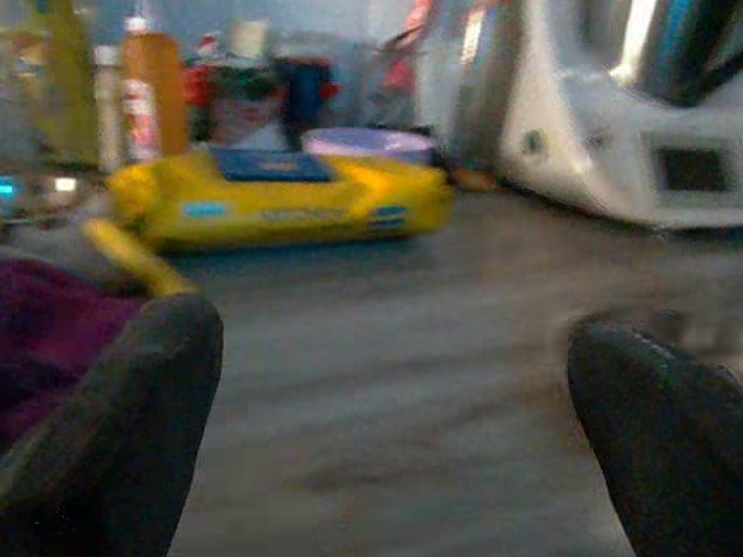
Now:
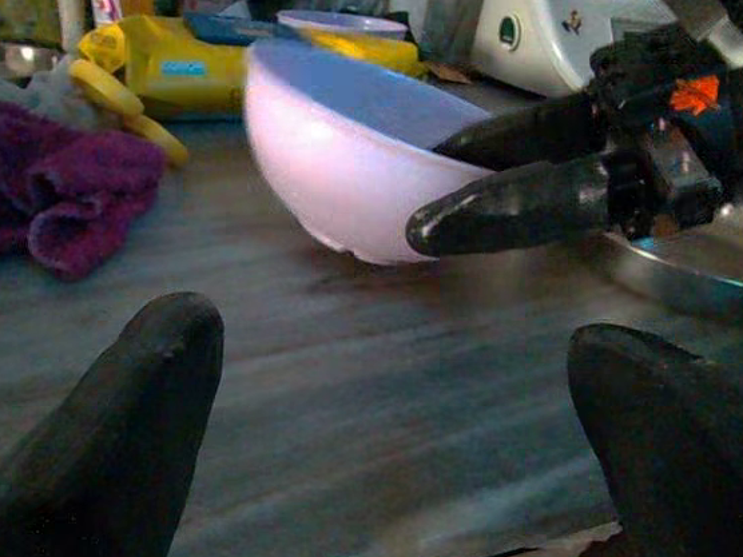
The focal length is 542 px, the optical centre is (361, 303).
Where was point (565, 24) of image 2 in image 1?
[594, 141]
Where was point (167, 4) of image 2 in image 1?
[201, 129]
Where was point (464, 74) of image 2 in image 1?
[490, 178]
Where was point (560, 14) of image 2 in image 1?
[588, 132]
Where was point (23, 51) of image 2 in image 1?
[65, 183]
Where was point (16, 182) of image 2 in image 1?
[18, 357]
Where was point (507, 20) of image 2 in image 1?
[531, 135]
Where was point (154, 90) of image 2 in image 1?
[173, 230]
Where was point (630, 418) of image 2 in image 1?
on the gripper
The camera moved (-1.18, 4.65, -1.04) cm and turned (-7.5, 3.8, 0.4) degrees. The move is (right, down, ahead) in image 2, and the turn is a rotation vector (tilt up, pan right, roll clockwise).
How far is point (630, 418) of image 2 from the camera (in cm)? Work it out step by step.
Same point in image 1: it moves with the camera, so can't triangulate
Depth by eye ≈ 8.1 cm
